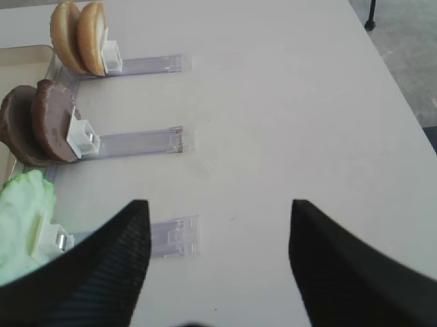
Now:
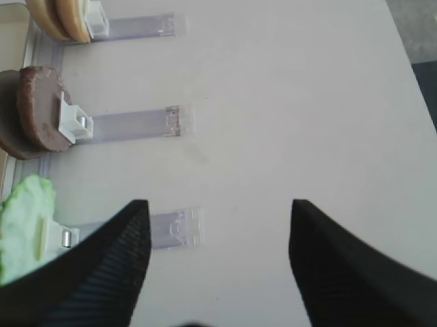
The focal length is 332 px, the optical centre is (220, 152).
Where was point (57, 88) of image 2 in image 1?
[69, 105]
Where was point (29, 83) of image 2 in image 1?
[44, 90]
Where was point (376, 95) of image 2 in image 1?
[370, 116]
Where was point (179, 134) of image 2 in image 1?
[181, 151]
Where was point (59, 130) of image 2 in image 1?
[66, 140]
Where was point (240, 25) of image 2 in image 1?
[240, 62]
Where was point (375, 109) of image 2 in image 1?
[370, 128]
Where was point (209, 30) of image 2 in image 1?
[212, 66]
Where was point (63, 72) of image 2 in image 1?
[77, 101]
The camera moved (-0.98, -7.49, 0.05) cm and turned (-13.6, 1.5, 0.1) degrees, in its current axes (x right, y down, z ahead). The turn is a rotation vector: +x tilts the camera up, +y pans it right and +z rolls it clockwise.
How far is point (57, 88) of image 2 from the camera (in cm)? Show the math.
In image 1: (69, 105)
Lens distortion: small
With the camera's turn undone = (69, 105) rotated by (13.6, -1.5, -0.1) degrees = (48, 19)
Parallax in y = 19 − 88 = -69 px
Pixels from centre = 19 − 152 = -133 px
Depth = (focal length × move down − pixels from centre × move ahead) ÷ parallax = (332 × (-7.49) − (-133) × 0.05) ÷ (-69) = (-2486.68 − (-6.65)) ÷ (-69) = -2480.03 ÷ (-69) = 35.9 cm
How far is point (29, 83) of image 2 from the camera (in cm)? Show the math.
In image 1: (44, 90)
Lens distortion: small
With the camera's turn undone = (44, 90) rotated by (13.6, -1.5, -0.1) degrees = (18, 2)
Parallax in y = 2 − 83 = -81 px
Pixels from centre = 2 − 152 = -150 px
Depth = (focal length × move down − pixels from centre × move ahead) ÷ parallax = (332 × (-7.49) − (-150) × 0.05) ÷ (-81) = (-2486.68 − (-7.5)) ÷ (-81) = -2479.18 ÷ (-81) = 30.6 cm
